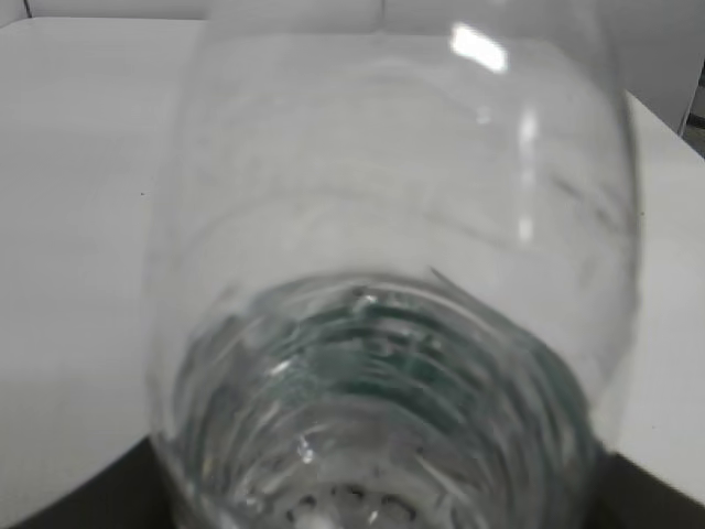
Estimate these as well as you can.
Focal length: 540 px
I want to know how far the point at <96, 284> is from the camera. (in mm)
240
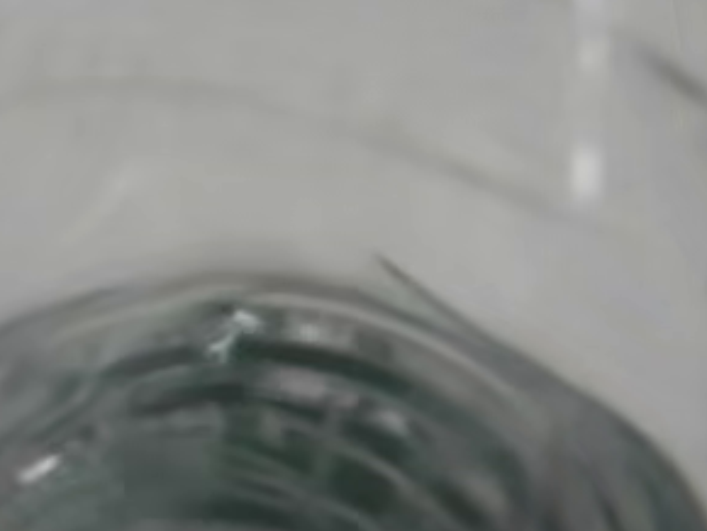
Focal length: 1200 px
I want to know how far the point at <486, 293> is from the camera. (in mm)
253
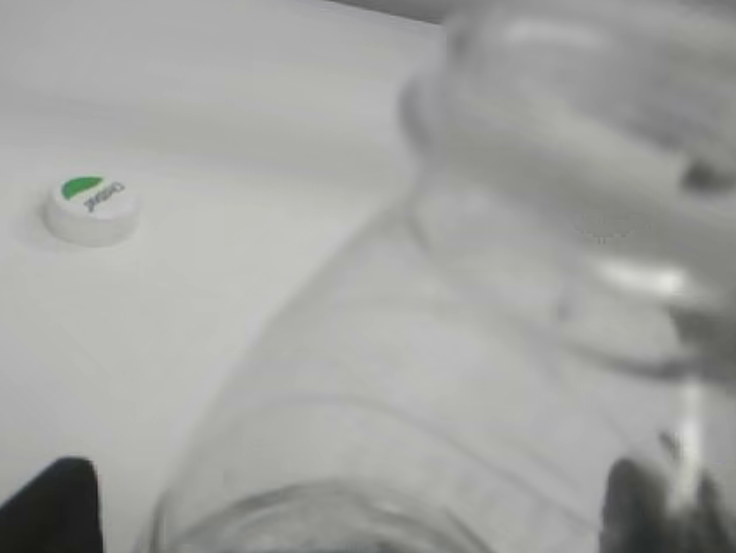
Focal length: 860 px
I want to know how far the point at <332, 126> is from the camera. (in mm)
447
